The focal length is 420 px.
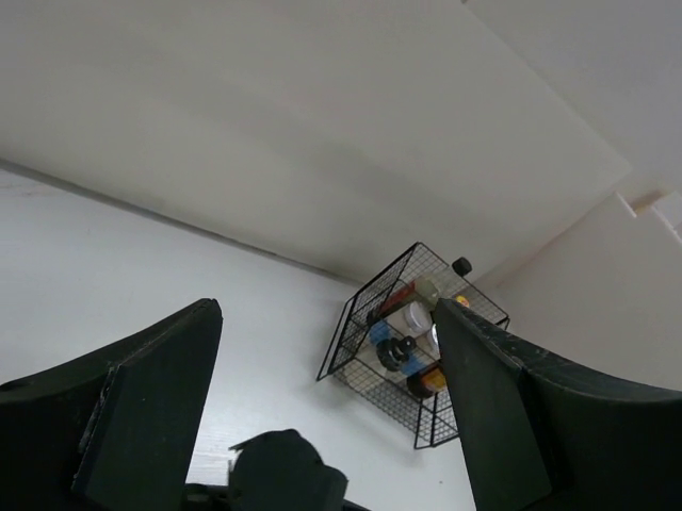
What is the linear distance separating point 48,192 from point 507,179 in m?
0.804

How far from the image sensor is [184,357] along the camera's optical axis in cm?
11.4

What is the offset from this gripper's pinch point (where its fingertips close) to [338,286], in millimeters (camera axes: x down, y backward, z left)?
(41, -796, 7)

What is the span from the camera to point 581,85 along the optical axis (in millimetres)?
666

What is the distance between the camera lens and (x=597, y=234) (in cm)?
88.9

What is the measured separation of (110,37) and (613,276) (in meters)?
0.956

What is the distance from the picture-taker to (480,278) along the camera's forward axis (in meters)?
1.074

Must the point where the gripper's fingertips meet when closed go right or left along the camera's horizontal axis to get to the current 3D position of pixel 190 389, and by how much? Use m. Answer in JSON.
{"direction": "left", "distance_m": 0.038}

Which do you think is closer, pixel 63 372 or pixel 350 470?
pixel 63 372

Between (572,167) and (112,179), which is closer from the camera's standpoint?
(112,179)

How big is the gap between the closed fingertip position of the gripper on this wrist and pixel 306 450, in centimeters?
15.2

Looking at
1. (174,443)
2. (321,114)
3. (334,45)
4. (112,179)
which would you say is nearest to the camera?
(174,443)

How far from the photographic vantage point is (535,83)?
0.652m

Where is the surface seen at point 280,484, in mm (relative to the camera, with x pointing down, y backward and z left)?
(128, -237, 36)

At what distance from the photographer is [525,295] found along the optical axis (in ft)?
3.309

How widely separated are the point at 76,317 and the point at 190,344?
56.8 centimetres

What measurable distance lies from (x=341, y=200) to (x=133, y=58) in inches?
15.86

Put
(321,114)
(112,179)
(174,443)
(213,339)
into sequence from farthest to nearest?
1. (112,179)
2. (321,114)
3. (213,339)
4. (174,443)

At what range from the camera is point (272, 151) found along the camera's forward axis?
0.691 meters

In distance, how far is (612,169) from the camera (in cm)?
82.1

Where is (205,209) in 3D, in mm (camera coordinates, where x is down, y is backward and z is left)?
(-97, -770, 257)

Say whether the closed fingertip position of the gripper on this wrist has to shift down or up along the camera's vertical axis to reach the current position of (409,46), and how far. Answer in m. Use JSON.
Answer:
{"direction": "up", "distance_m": 0.319}

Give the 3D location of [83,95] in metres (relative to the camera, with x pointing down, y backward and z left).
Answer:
(-0.233, -0.577, 0.364)

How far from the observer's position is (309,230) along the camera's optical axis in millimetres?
854

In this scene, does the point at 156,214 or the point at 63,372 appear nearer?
the point at 63,372

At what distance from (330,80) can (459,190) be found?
34.6cm

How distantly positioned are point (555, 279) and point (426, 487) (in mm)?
534
